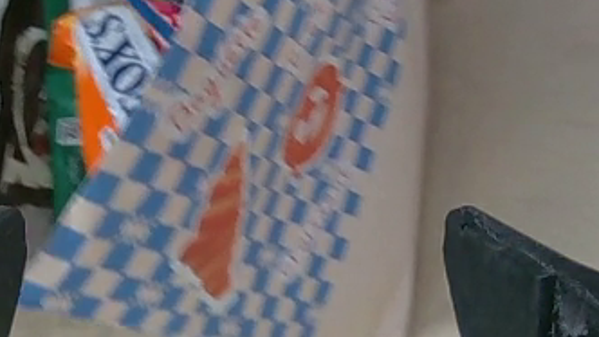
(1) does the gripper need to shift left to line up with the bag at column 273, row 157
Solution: no
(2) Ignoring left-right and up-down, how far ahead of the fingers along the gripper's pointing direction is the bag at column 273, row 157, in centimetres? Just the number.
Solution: 9.8
